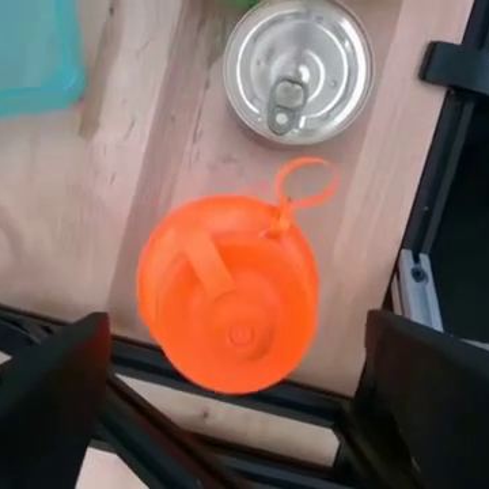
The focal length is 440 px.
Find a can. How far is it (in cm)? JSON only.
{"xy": [299, 56], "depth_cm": 25.0}
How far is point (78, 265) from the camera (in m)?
0.311
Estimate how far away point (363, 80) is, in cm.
24.9
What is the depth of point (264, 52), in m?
0.250
